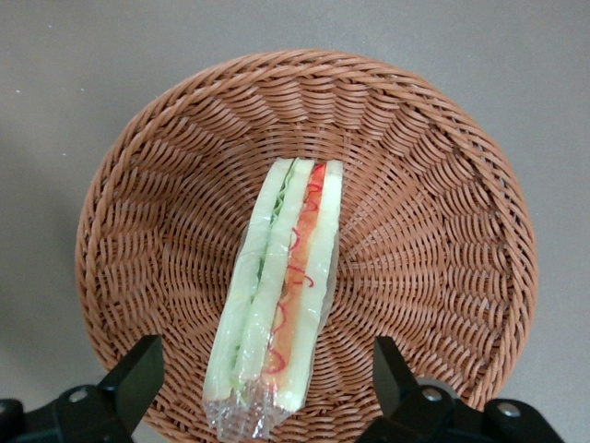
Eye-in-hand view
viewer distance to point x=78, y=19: 251 mm
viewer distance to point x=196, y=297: 276 mm
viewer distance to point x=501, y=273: 226 mm
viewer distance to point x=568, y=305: 282 mm
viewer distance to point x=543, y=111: 253 mm
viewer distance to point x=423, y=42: 247 mm
